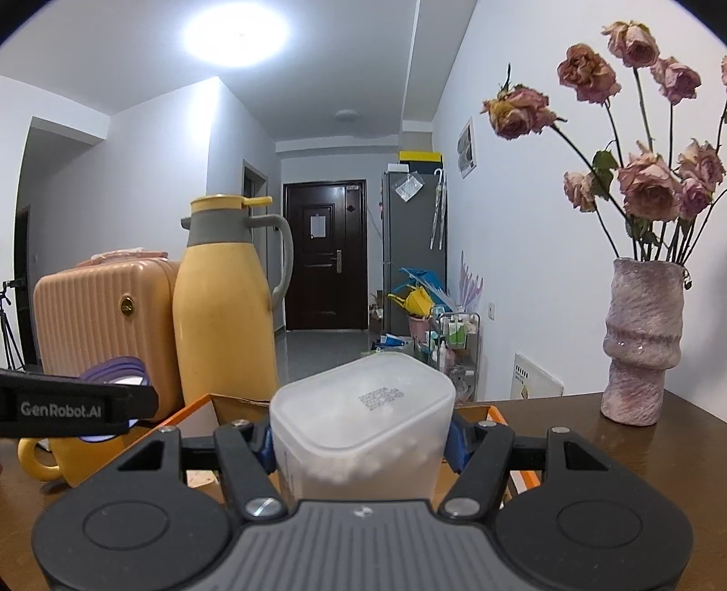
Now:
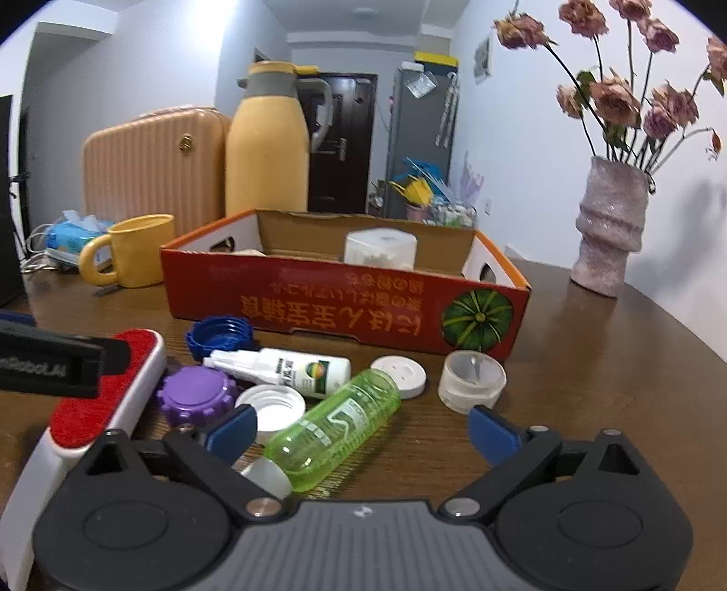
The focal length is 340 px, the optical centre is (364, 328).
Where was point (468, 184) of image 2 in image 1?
[467, 288]
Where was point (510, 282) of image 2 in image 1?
hidden
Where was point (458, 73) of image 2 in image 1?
[444, 169]
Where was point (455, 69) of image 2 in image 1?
[441, 165]
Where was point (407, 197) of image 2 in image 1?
[407, 309]
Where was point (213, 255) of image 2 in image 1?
hidden
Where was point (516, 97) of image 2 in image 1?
[506, 187]
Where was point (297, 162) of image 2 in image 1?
[256, 327]
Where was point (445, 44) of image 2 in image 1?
[427, 139]
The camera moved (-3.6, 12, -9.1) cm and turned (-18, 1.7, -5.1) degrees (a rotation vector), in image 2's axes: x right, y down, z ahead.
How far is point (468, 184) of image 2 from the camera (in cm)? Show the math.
Match in image 1: (467, 288)
Lens distortion: too large to triangulate
Depth by eye: about 213.3 cm
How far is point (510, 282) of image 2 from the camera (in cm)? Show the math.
Match in image 1: hidden, so can't triangulate
Depth by eye: about 28.4 cm
